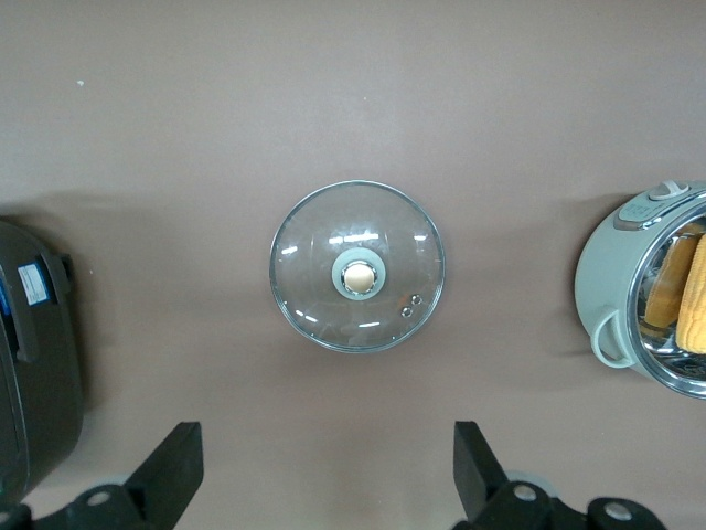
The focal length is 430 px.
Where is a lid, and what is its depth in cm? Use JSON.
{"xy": [356, 269], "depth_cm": 53.1}
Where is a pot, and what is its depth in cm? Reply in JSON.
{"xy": [612, 288], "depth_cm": 48.9}
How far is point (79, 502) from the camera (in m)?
0.10
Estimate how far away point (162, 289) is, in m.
0.59
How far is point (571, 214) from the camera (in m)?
0.58
